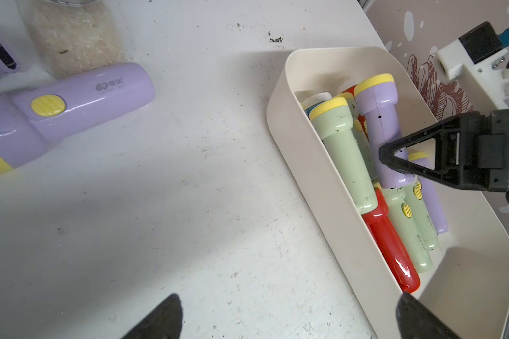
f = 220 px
Must the cream storage box at pixel <316, 174> travel right to line up horizontally with the gripper, which stays where it is?
no
To line up with the lilac flashlight at pixel <382, 119>, should the gripper sidestep left or right?
right
The cream storage box at pixel <316, 174> doesn't move. Which direction in the frame, up or down, does the lilac flashlight at pixel <382, 119> have to travel to reach it?
down
If the gripper were moved 10 inches forward, would its fingertips pass beyond the cream storage box at pixel <316, 174>?
yes
